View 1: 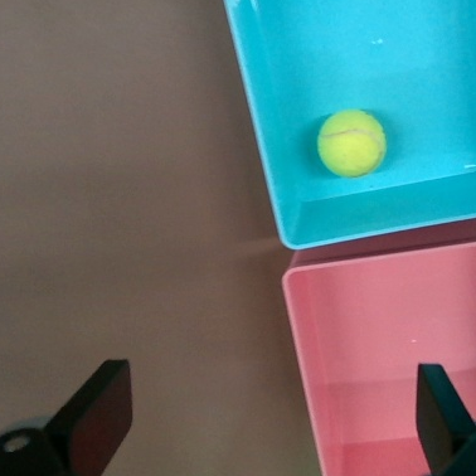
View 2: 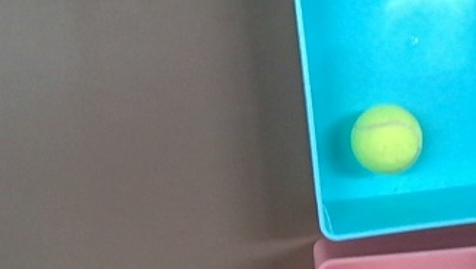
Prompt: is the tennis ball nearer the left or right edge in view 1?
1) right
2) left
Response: 1

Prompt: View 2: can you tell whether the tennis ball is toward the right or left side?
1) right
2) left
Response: 1

